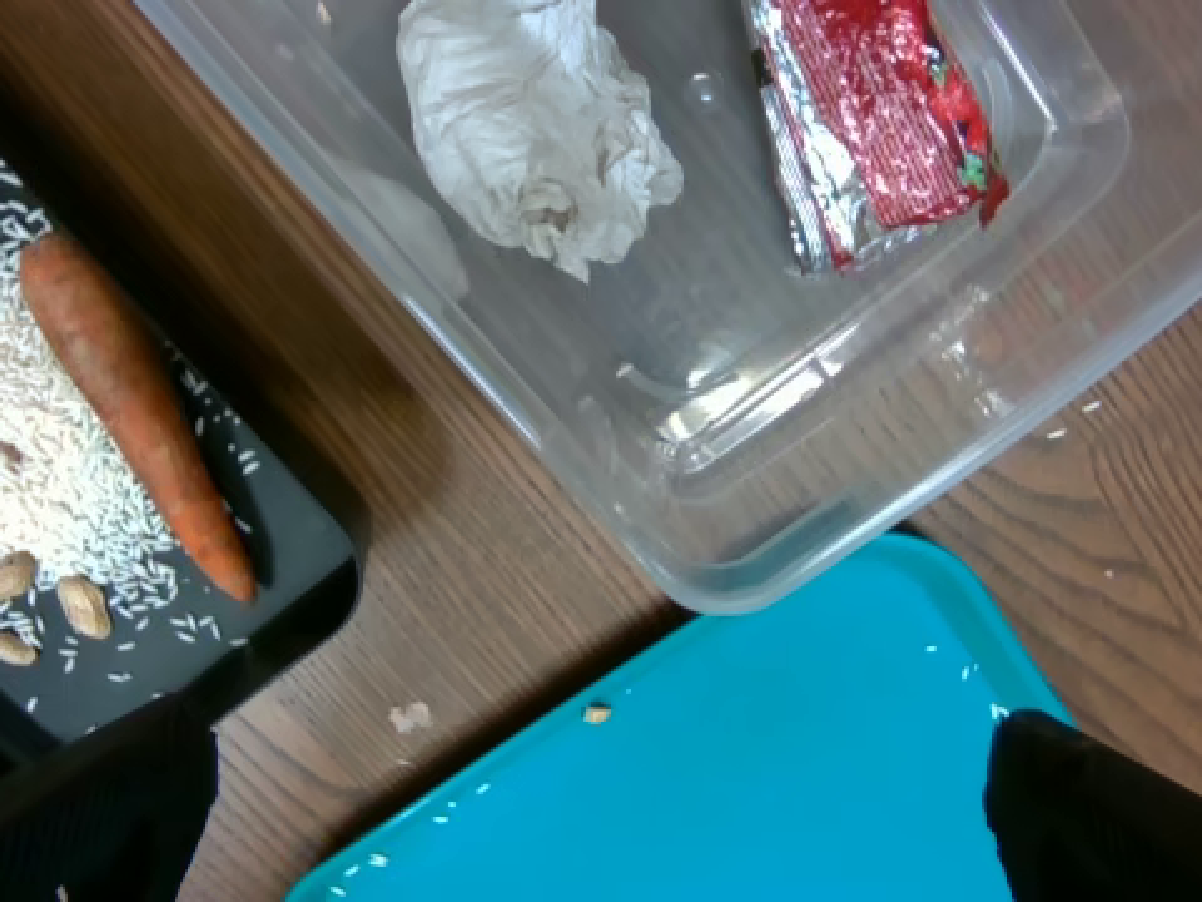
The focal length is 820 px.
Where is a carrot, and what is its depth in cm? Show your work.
Location: (96, 336)
Edges: (41, 241), (254, 598)
Size in pixels = sqrt((254 - 41)^2 + (598 - 241)^2) = 416 px
Real size ≈ 12.6 cm
Distance = focal length * real size / size in pixels = 820 * 12.6 / 416 = 24.8 cm
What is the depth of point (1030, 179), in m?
0.257
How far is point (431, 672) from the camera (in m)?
0.298
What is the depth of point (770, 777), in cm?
30.9
